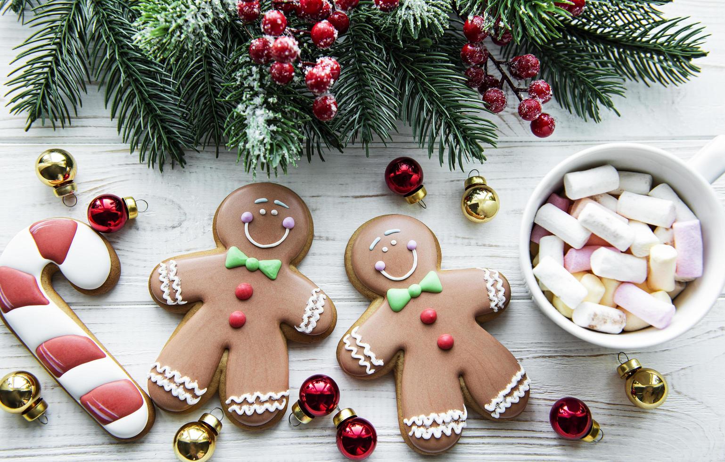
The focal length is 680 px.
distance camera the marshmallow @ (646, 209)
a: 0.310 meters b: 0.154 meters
a
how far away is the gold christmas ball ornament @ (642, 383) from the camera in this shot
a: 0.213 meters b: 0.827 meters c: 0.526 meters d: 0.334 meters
d
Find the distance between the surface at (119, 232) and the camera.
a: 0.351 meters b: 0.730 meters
a
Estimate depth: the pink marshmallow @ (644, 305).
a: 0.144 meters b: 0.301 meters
b
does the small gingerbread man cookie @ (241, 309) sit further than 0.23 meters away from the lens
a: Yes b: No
a
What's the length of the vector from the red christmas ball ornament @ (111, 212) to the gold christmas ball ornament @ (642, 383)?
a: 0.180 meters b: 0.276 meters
b
